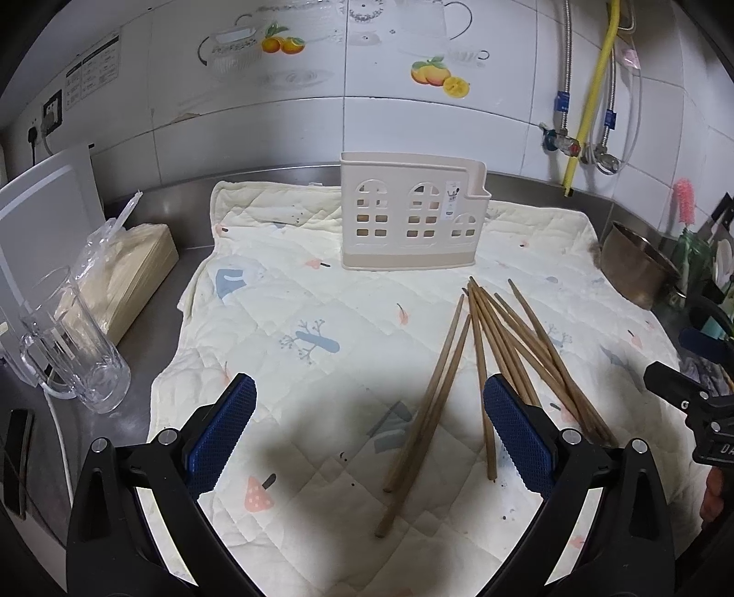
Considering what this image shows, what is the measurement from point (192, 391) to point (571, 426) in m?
0.337

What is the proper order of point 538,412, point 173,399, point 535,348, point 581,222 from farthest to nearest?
point 581,222 > point 535,348 > point 173,399 > point 538,412

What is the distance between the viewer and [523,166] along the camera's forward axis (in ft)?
1.426

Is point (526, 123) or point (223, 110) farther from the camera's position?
point (526, 123)

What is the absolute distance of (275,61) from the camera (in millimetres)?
289

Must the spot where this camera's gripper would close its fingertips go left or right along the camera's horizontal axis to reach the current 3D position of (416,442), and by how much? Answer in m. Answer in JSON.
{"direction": "right", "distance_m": 0.035}

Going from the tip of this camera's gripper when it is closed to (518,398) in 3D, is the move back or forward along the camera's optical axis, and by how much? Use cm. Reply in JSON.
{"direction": "back", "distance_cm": 4.6}

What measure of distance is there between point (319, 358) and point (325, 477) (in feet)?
0.364

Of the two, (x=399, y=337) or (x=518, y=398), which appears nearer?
(x=518, y=398)

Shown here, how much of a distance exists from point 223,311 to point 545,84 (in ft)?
2.073

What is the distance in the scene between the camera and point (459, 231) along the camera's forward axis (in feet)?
1.146

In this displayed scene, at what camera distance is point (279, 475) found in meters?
0.162

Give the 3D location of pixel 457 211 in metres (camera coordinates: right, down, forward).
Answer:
(0.108, -0.105, 0.329)

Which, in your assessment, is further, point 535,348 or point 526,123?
point 526,123

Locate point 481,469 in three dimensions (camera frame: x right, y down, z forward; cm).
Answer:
(8.3, 12.8, 17.0)

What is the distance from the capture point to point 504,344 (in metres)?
0.264

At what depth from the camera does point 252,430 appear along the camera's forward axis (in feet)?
0.617

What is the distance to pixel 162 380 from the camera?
0.197m

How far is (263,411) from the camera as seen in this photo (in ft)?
0.667

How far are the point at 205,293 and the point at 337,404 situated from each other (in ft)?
0.691

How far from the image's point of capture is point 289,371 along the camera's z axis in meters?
0.237

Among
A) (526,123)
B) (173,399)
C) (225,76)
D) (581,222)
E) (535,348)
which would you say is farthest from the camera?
(581,222)

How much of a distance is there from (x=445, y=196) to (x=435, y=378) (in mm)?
206

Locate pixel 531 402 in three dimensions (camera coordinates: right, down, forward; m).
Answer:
(0.141, 0.092, 0.206)

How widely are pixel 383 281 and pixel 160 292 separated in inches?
12.66

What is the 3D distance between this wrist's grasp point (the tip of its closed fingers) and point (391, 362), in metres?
0.126

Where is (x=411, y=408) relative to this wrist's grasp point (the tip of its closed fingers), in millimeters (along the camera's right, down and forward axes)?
(34, 56, 84)
